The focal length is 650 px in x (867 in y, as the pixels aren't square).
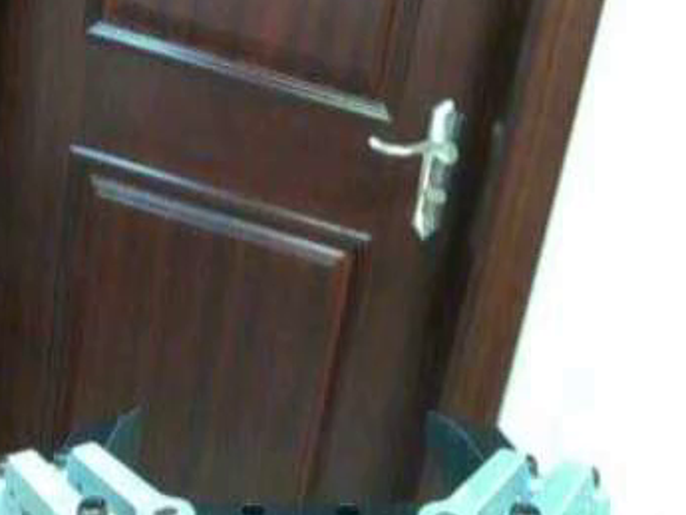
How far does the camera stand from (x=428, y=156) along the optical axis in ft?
2.916

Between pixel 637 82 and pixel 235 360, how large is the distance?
0.585 m

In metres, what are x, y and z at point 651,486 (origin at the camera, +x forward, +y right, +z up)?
(0.912, 0.394, -0.219)

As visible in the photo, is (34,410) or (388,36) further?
(34,410)

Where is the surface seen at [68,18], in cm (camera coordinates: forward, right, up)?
(83.9, -37.4, 24.6)

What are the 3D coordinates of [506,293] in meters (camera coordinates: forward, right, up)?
(0.826, 0.195, -0.030)

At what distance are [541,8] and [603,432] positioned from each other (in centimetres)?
41.3

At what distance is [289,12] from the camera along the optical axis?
2.814ft

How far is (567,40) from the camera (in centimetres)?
77.1

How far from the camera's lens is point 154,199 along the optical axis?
2.938ft

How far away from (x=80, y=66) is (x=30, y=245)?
0.696 feet

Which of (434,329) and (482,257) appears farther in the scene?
(434,329)

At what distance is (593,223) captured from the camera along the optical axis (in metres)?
0.838

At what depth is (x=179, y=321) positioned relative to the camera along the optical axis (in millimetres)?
934

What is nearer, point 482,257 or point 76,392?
point 482,257

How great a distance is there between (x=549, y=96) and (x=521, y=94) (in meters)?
0.030

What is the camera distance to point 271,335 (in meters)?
0.944

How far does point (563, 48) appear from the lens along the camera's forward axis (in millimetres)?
774

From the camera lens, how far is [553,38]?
772 millimetres

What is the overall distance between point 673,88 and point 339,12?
40.3cm

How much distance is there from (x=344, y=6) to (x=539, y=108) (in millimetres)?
264
